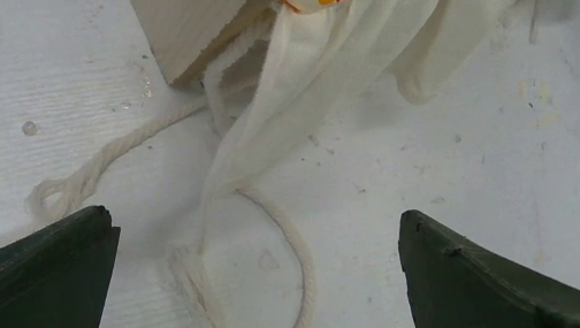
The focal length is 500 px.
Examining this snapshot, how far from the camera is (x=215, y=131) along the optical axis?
274 mm

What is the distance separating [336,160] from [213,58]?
0.404 ft

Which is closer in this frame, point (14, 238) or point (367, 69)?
point (367, 69)

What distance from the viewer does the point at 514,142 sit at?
35.8 centimetres

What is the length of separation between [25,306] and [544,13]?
394mm

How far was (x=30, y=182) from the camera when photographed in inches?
9.33

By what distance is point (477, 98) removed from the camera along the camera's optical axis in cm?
34.6

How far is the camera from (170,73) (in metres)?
0.249

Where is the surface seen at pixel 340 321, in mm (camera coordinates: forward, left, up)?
(299, -30, -94)

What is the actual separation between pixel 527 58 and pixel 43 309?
362mm

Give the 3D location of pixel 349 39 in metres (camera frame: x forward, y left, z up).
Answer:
(0.180, -0.021, 0.045)

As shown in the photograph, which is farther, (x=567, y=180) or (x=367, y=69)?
(x=567, y=180)

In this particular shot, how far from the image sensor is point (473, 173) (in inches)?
13.47

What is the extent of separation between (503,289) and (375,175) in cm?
22.7

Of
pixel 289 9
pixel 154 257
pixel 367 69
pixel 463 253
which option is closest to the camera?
pixel 463 253

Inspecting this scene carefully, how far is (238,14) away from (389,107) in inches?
7.28

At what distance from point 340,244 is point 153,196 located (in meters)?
0.114

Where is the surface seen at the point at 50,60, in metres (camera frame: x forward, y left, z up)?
(0.242, 0.120, 0.052)

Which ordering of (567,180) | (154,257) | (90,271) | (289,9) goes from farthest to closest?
(567,180)
(154,257)
(289,9)
(90,271)

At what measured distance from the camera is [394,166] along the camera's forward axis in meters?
0.318

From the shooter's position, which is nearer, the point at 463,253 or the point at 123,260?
the point at 463,253

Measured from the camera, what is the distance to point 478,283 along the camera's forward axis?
0.092 m

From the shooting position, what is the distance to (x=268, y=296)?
28.2cm
